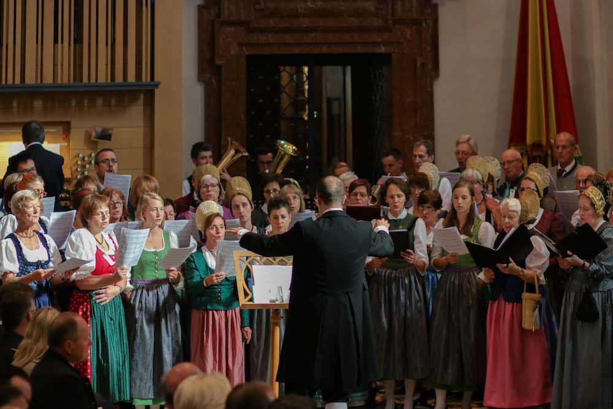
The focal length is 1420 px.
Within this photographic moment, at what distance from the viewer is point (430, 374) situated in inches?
380

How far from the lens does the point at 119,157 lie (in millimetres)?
14672

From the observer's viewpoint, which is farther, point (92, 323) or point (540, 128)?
point (540, 128)

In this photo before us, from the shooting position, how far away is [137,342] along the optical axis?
362 inches

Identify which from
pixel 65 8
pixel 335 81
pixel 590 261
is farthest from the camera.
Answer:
pixel 335 81

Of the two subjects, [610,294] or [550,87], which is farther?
[550,87]

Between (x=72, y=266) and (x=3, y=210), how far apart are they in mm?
2014

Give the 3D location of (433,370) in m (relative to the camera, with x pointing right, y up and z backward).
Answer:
(0.85, -1.12, -9.56)

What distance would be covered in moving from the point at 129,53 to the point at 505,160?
170 inches

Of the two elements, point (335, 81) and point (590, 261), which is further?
point (335, 81)

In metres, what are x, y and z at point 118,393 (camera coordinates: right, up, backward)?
(-1.20, -1.20, -9.02)

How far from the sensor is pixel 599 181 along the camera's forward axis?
29.9 ft

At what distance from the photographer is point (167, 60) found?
1468 cm

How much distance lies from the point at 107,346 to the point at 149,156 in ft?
19.5

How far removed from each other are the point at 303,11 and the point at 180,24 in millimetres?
1432

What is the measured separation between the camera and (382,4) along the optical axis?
1545cm

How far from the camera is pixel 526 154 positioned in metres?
15.0

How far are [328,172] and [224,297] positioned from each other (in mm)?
11870

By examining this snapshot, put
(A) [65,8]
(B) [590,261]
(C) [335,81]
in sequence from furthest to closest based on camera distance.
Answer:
1. (C) [335,81]
2. (A) [65,8]
3. (B) [590,261]

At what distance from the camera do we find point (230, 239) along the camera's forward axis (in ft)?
31.9

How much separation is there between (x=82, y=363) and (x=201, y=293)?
90cm

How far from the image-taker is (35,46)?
570 inches

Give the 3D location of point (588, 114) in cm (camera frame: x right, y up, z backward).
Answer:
(299, 95, -1505)
